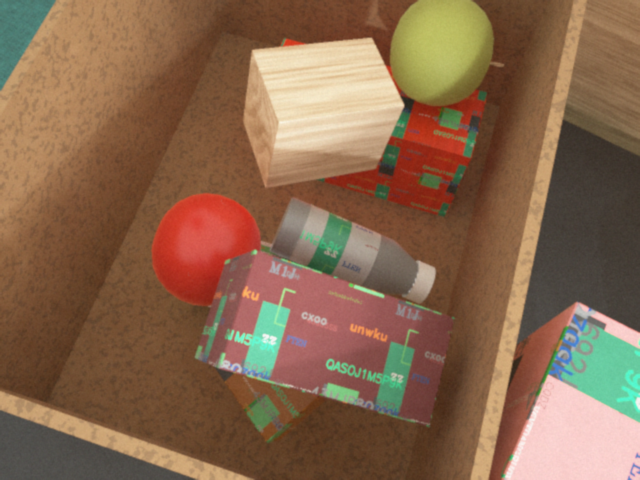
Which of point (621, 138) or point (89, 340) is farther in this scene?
point (621, 138)

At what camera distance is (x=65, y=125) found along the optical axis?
40.4cm

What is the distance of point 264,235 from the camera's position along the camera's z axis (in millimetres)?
549

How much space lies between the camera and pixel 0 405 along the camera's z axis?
0.283 m

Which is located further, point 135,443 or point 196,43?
point 196,43

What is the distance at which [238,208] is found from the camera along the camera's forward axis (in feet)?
1.386

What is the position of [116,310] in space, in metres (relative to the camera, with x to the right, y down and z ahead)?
(-0.171, 0.059, 0.523)

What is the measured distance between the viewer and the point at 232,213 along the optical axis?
41.4 centimetres

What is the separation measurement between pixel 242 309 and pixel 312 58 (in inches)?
7.11

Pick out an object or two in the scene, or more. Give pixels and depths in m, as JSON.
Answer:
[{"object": "block", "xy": [319, 110], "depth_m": 0.385}]

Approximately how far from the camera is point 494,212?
433 mm

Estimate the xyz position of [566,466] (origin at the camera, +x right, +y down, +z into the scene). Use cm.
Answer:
(11.3, 10.4, 28.7)

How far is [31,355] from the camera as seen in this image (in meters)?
0.449

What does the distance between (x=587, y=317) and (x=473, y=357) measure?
66 mm

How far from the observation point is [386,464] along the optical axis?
0.479 meters

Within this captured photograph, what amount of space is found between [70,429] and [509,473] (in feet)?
0.656

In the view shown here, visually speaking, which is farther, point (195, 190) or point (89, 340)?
point (195, 190)

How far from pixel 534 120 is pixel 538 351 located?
0.464ft
